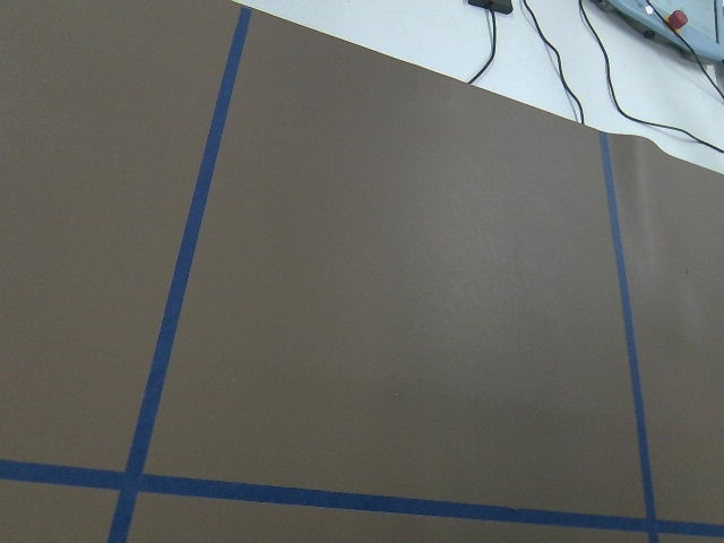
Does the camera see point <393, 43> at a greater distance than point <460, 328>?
Yep.
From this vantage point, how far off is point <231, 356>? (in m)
Roughly 0.360m.
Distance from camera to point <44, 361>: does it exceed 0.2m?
Yep.
